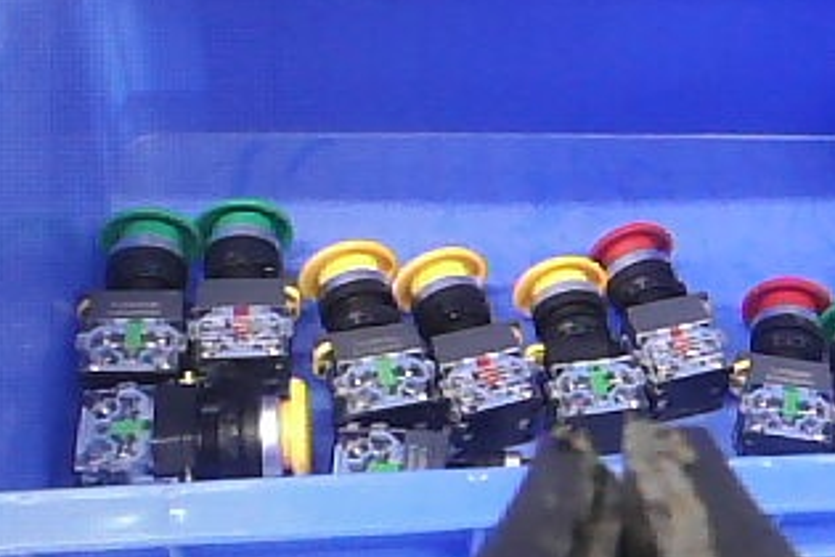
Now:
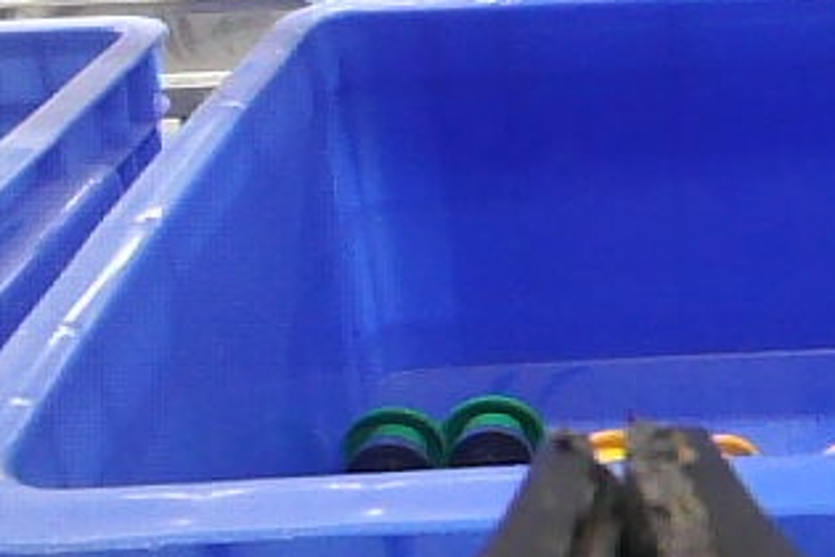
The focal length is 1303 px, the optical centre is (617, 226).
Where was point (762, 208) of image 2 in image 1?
[502, 15]
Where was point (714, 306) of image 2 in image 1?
[452, 94]
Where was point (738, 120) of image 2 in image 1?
out of view
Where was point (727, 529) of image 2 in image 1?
on the gripper
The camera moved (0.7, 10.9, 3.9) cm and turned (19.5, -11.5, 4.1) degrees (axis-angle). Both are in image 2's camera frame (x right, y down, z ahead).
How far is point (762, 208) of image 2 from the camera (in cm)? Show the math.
Same point in image 1: (502, 15)
Lens distortion: small
Corrected for the turn = (502, 15) rotated by (-19.5, 11.5, -4.1) degrees = (768, 463)
Disparity in y = 463 - 208 = 255 px
Pixels from centre = 463 - 226 = 237 px
Depth = (focal length · move down - pixels from centre · move ahead) / disparity = (1303 · 10.9 - 237 · 3.9) / 255 = (14202.7 - 924.3) / 255 = 13278.4 / 255 = 52.1 cm
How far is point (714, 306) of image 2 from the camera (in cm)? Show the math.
Same point in image 1: (452, 94)
Lens distortion: small
Corrected for the turn = (452, 94) rotated by (-19.5, 11.5, -4.1) degrees = (723, 548)
Disparity in y = 548 - 306 = 242 px
Pixels from centre = 548 - 226 = 322 px
Depth = (focal length · move down - pixels from centre · move ahead) / disparity = (1303 · 10.9 - 322 · 3.9) / 242 = (14202.7 - 1255.8) / 242 = 12946.9 / 242 = 53.5 cm
